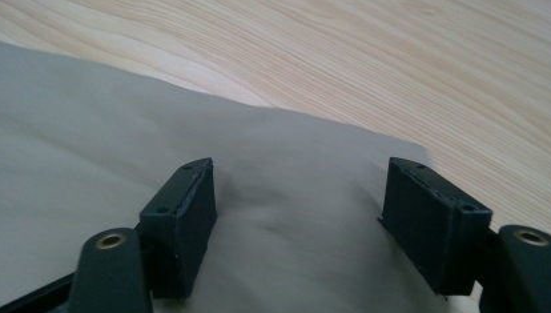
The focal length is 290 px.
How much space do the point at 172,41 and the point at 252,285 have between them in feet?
0.514

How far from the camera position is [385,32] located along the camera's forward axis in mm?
214

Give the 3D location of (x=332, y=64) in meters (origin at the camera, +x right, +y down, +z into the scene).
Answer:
(0.037, -0.060, 0.189)

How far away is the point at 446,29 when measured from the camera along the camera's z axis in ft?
0.738

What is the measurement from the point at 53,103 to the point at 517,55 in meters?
0.311

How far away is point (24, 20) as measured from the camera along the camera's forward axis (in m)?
0.177

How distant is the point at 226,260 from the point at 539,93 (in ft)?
0.779

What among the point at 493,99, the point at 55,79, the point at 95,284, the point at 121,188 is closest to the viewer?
the point at 95,284

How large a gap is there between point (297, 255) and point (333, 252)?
0.043 ft

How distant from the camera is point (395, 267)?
10.3 cm

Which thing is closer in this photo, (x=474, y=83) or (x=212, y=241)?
(x=212, y=241)

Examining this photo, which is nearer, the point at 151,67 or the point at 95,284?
the point at 95,284

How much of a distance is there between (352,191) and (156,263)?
0.086 metres

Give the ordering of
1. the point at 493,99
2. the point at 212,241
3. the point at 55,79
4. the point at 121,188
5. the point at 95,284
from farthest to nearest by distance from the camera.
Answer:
the point at 493,99
the point at 55,79
the point at 121,188
the point at 212,241
the point at 95,284

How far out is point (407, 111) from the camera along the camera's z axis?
175mm

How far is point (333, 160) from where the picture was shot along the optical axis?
0.146 meters

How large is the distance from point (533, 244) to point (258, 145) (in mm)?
111

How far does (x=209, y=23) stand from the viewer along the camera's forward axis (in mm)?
196

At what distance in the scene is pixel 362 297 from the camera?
0.095 m

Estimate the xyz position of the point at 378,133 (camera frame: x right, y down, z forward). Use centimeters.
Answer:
(5.8, -1.3, 16.3)

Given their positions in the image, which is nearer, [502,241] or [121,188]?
[502,241]

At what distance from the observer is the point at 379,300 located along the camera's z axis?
95 millimetres

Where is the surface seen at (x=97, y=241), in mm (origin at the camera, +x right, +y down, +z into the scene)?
(-39, 19, 62)
